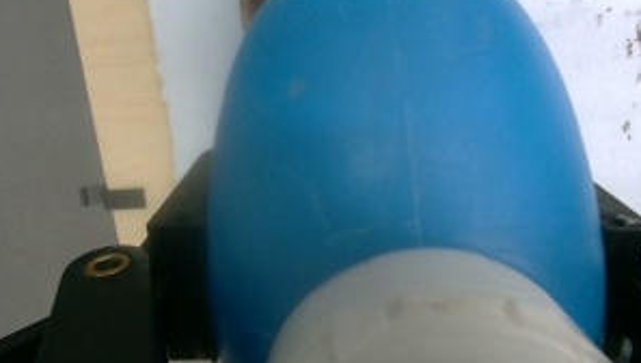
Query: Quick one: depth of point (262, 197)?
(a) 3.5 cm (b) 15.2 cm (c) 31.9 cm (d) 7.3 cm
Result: d
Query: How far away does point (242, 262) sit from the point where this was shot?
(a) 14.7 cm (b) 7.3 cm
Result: b
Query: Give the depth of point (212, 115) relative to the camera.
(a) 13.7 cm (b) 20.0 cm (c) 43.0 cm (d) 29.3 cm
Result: c
